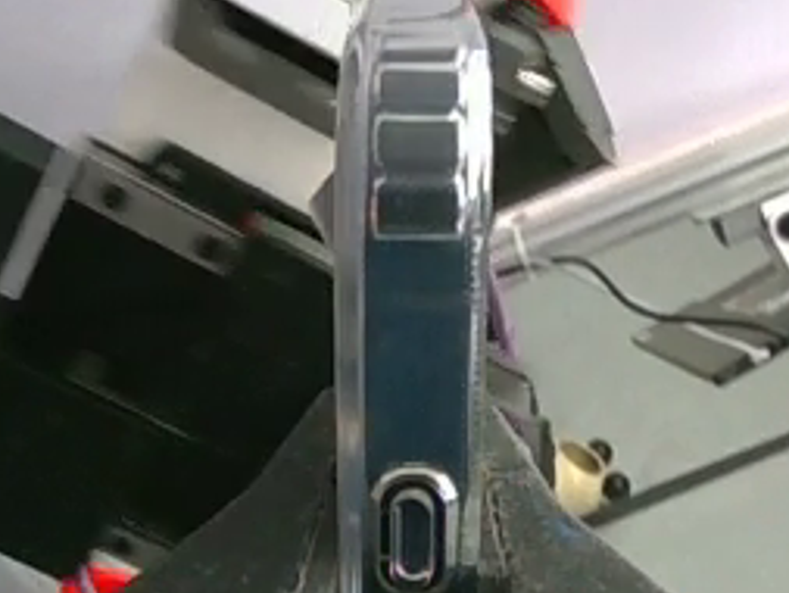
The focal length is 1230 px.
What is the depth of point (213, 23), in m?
0.200
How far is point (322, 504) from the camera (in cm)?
10.5
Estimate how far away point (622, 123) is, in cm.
86.1
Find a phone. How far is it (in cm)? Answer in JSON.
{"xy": [410, 185], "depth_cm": 9.0}
